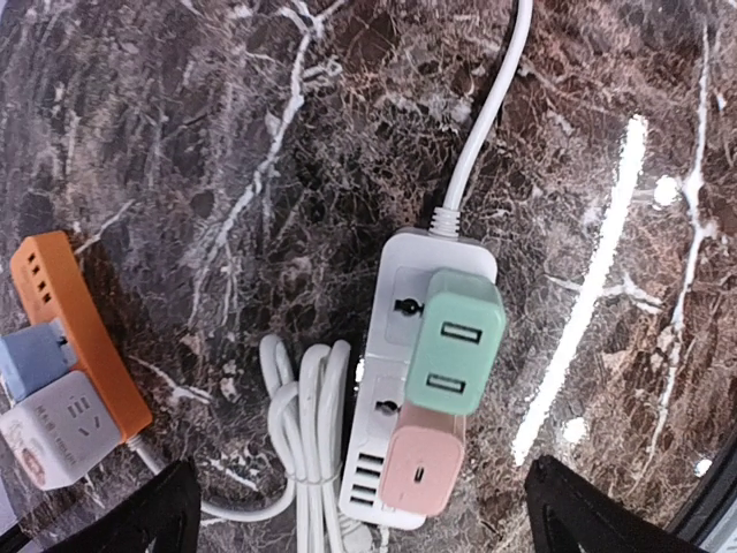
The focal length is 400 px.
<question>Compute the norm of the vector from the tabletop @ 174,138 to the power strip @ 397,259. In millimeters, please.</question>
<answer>151</answer>
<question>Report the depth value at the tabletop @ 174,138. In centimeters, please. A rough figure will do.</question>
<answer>21</answer>
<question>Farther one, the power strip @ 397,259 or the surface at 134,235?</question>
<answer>surface at 134,235</answer>
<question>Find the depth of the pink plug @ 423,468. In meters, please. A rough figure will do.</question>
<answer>0.13</answer>
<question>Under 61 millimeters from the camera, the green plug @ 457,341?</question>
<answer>Nope.</answer>
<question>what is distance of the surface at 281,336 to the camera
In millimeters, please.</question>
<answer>214</answer>
